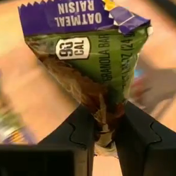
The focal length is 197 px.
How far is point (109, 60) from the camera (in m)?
0.065
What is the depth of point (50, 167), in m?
0.036
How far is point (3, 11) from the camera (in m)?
0.345
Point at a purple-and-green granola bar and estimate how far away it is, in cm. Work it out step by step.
Pixel: (85, 49)
Opposite edges: (57, 80), (143, 18)
Apparent size = sqrt((143 - 57)**2 + (80 - 18)**2) = 106 px
Physical size ~ 3.8 cm
Distance = focal length * physical size / apparent size = 197 * 3.8 / 106 = 7.1 cm
